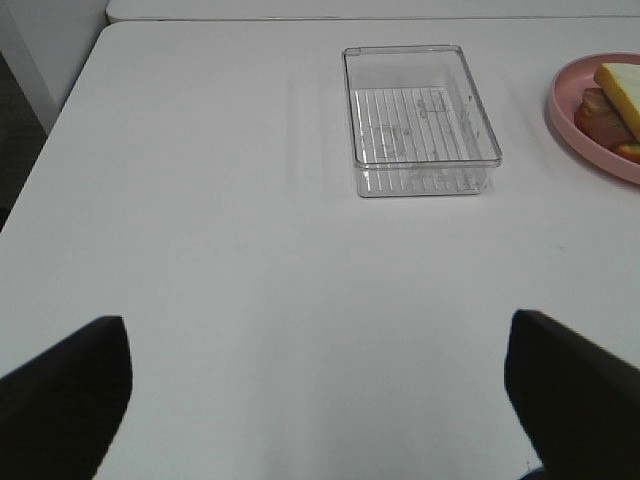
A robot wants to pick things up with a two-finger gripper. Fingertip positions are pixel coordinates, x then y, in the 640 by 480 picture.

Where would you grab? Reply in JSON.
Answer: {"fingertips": [[439, 105], [487, 102]]}

